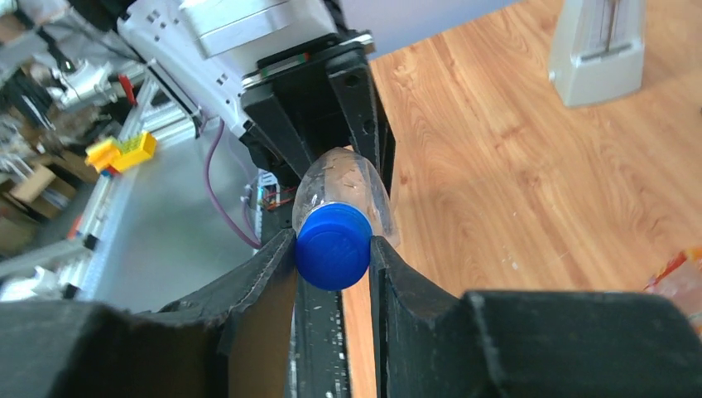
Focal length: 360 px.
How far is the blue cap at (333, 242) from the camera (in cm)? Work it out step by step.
Actual span ≈ 3.3 cm
Edges: (329, 290), (337, 203)
Span in pixels = √((337 − 329)² + (290 − 203)²) = 87 px
Distance = focal length × actual span / span in pixels = 360 × 3.3 / 87 = 13.7 cm
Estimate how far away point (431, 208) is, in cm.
48.9
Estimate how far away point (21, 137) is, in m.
2.68
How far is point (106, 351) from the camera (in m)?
0.04
